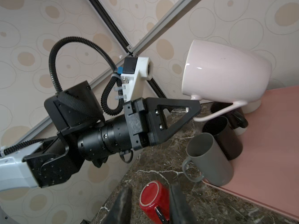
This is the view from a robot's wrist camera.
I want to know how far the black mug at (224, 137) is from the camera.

Maybe 407 mm.

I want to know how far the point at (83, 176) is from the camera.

Maybe 719 mm.

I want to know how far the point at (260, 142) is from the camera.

Maybe 419 mm.

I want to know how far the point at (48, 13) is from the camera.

Maybe 695 mm.

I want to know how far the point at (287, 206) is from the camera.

Maybe 291 mm.

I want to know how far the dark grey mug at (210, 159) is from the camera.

Maybe 368 mm.

